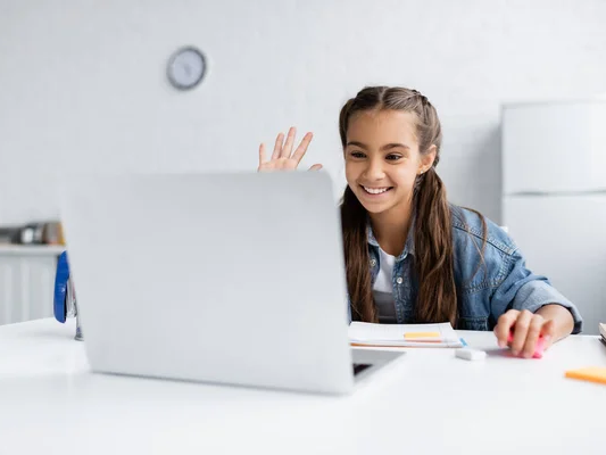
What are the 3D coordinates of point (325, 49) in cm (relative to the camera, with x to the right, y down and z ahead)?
(13, -103, 378)

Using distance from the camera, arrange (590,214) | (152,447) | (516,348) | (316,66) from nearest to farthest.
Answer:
(152,447)
(516,348)
(590,214)
(316,66)

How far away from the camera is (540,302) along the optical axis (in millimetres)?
1251

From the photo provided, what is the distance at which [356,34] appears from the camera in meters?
3.72

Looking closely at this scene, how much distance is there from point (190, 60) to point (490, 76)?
1.81m

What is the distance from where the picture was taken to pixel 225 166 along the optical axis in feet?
13.1

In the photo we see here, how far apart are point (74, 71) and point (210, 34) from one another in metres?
1.02

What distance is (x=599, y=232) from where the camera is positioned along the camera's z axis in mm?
3002

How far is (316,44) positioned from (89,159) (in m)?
1.68

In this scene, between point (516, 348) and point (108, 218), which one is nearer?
point (108, 218)

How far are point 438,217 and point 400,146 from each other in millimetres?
209

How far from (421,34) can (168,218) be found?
123 inches

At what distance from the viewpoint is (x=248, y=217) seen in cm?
71

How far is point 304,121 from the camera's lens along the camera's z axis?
12.6ft

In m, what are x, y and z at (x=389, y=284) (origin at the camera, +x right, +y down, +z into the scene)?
(0.22, 0.14, 1.63)

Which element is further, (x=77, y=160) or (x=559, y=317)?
(x=77, y=160)

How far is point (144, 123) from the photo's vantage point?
4.19 metres

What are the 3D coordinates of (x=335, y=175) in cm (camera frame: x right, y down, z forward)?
(19, -29, 369)

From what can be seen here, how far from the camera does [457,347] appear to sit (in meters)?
1.04

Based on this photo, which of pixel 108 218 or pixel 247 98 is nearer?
pixel 108 218

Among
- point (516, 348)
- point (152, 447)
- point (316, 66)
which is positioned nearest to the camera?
point (152, 447)

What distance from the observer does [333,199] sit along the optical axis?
0.67m

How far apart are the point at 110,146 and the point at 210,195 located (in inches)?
148
